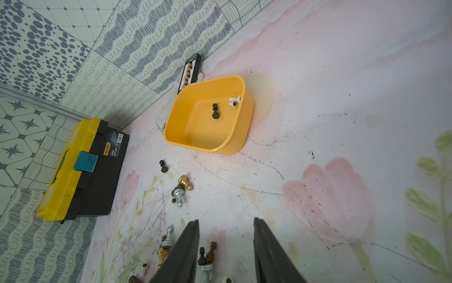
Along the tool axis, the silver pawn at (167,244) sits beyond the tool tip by 152 mm.
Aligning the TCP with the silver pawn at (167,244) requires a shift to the left.
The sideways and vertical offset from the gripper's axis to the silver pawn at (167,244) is 126 mm to the left and 264 mm down.
